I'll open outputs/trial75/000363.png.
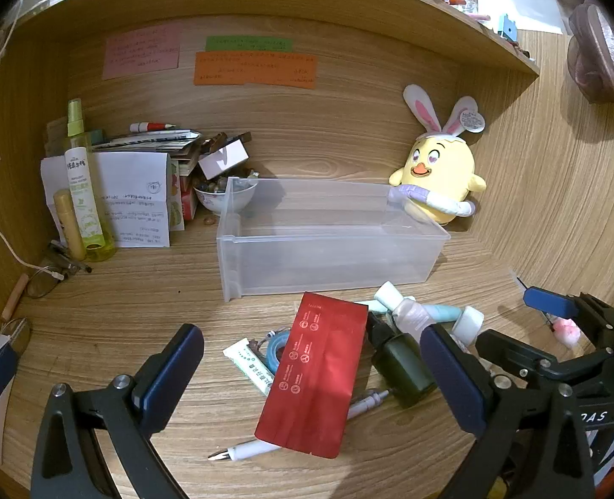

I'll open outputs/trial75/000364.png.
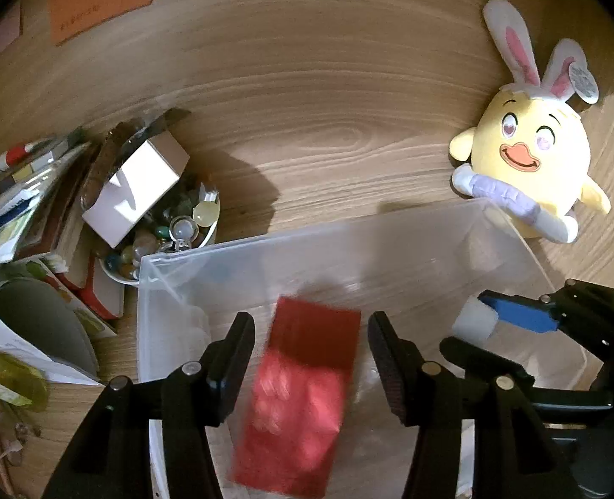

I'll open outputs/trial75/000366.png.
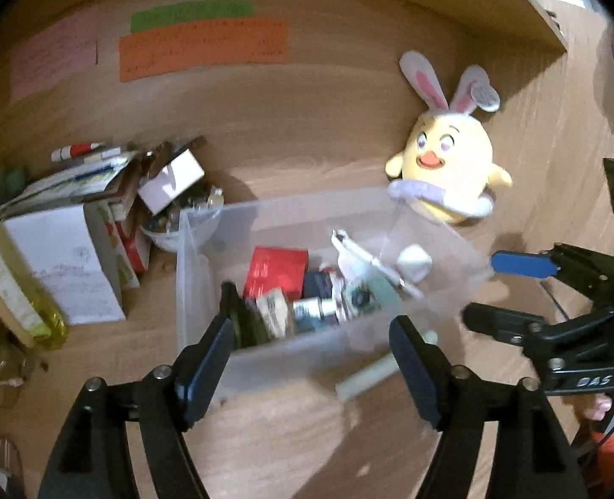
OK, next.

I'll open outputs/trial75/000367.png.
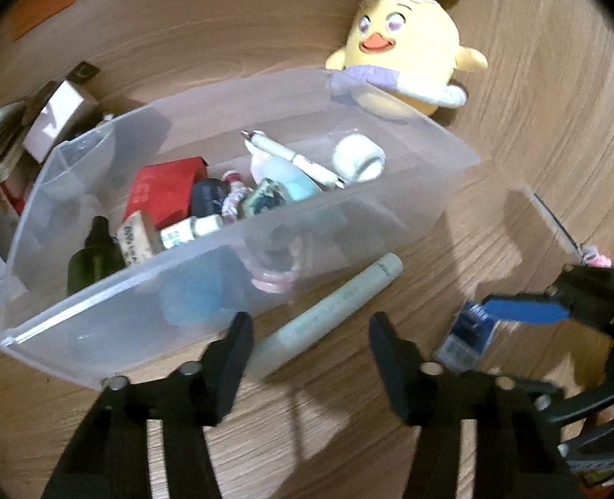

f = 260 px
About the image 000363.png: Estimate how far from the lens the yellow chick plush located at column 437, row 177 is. about 40.0 cm
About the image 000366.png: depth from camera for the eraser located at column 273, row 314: about 19.7 cm
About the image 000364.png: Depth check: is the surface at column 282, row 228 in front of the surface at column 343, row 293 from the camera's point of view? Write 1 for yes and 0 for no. 0
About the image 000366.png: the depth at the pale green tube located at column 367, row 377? about 18.7 cm
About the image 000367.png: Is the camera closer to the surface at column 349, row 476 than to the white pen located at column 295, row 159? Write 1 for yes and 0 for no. 1
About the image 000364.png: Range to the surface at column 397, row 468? about 12.1 cm
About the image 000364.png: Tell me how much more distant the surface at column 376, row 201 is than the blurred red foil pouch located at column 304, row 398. about 14.2 cm
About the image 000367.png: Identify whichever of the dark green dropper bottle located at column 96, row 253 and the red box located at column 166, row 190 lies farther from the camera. the red box
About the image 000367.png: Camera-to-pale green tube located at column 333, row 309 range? about 12.9 cm
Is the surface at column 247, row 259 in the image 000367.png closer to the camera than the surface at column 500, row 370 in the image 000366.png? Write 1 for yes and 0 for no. 1
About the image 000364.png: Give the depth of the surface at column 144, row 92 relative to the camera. about 14.4 cm
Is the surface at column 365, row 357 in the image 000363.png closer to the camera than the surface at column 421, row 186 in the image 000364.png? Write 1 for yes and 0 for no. 1
